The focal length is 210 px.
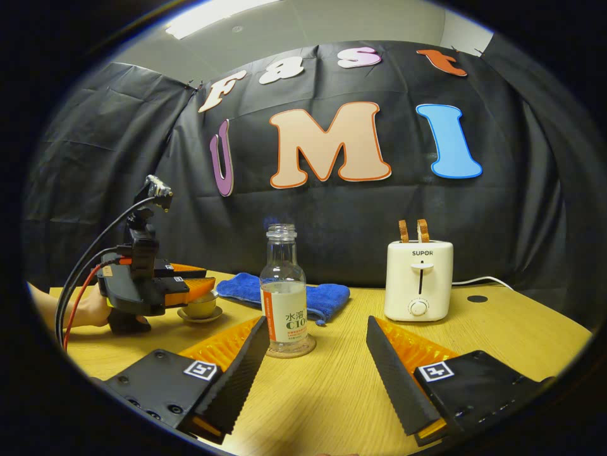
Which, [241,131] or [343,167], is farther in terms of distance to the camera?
[241,131]

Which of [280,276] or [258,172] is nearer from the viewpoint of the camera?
[280,276]

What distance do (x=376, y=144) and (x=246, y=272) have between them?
69.9cm

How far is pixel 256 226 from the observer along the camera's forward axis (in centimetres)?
72.1

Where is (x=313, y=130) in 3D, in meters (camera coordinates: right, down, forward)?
(0.025, -0.363, 0.595)

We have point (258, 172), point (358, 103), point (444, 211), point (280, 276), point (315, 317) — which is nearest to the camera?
point (280, 276)

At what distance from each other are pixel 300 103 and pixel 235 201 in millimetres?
494

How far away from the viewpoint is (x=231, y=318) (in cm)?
37.7

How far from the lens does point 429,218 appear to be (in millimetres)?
489

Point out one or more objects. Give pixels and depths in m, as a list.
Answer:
- small saucer [201, 316]: 0.330 m
- white toaster [418, 280]: 0.299 m
- bottle [284, 291]: 0.252 m

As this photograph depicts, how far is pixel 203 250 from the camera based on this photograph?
825mm

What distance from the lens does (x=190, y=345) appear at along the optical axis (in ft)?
0.804

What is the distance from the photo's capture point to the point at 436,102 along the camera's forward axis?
17.54 inches

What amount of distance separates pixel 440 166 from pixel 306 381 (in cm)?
64.1

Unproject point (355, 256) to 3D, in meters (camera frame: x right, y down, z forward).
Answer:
(0.156, 0.100, 0.593)

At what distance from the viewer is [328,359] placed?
235 millimetres

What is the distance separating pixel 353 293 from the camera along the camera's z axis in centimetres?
56.0

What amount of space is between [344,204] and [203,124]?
0.866 m
